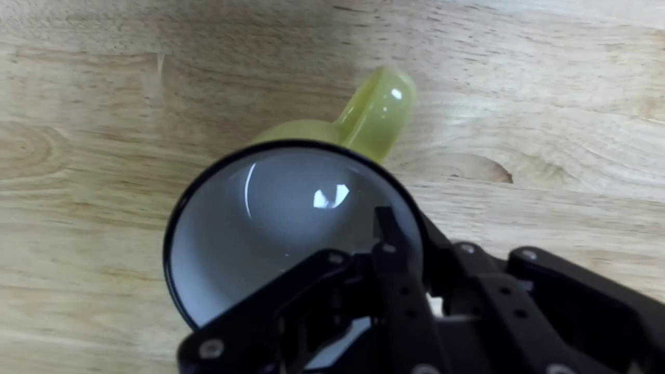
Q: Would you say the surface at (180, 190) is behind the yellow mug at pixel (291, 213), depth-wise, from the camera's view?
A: Yes
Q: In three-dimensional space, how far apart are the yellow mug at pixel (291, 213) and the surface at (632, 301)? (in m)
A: 0.139
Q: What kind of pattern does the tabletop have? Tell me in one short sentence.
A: It has a light brown wood grain with streaks running across it.
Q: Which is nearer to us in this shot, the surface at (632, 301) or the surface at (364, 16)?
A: surface at (632, 301)
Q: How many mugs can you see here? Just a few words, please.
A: One mug
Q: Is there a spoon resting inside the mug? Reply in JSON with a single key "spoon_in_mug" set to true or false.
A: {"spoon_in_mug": false}
